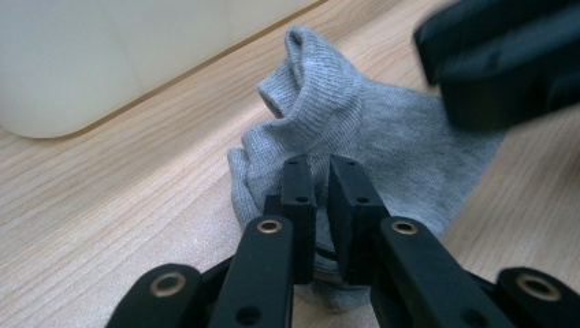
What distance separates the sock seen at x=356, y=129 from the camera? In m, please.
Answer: Approximately 0.102 metres.
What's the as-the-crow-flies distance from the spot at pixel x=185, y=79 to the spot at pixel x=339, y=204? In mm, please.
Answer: It's about 124 millimetres.
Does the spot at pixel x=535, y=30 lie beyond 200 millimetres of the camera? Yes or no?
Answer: No
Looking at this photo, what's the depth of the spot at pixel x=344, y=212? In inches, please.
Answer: It's about 3.0 inches away.
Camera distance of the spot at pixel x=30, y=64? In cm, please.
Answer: Depth: 10.7 centimetres.
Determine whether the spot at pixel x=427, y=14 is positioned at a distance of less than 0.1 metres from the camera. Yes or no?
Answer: No
